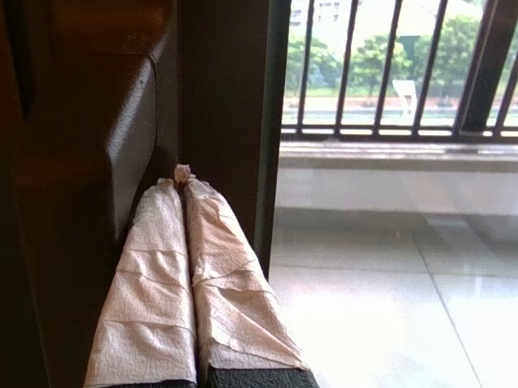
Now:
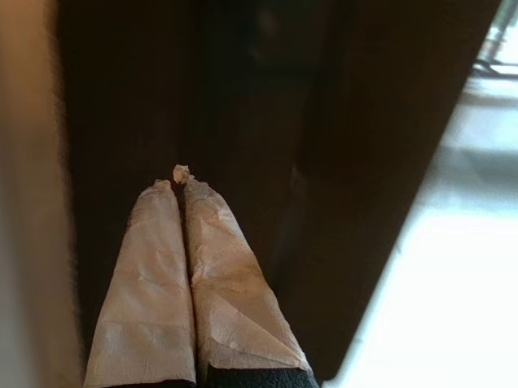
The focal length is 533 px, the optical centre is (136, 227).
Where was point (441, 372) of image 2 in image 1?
out of view
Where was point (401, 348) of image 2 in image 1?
out of view
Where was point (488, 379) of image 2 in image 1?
out of view
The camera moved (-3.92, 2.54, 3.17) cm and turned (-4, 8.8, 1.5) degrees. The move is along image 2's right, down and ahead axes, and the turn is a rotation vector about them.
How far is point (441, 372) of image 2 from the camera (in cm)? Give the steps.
Same point in image 1: out of view, so can't triangulate
Depth: about 127.0 cm
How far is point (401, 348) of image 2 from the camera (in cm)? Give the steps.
Same point in image 1: out of view, so can't triangulate
Depth: about 132.5 cm
